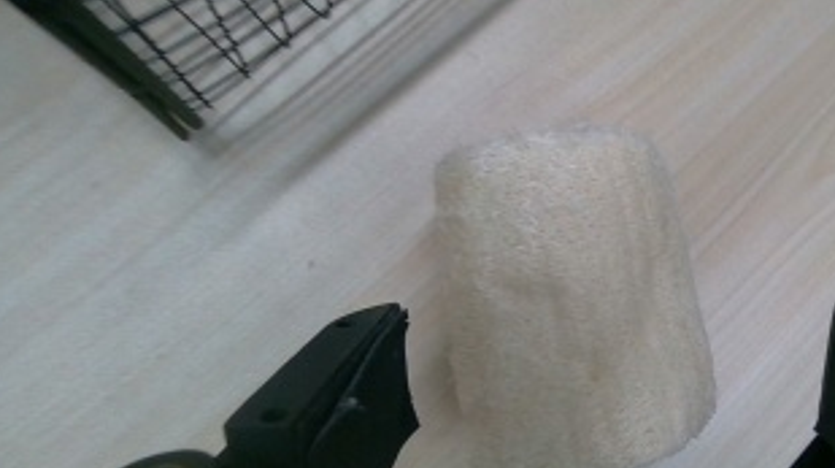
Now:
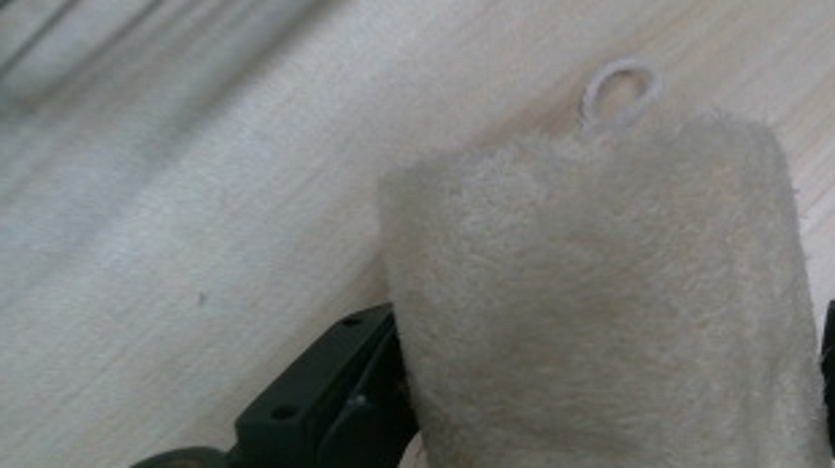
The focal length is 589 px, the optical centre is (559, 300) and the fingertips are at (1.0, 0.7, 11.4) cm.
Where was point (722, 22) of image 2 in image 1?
[663, 87]
